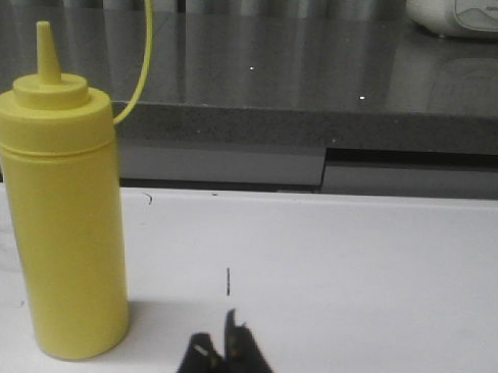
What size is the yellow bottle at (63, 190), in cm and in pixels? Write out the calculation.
True span: about 19.9 cm
Edge pixels: (40, 22), (86, 356)
Span in pixels = sqrt((86 - 40)^2 + (356 - 22)^2) = 337 px
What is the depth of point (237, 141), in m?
0.509
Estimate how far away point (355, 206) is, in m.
0.526
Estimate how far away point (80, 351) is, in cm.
32.4
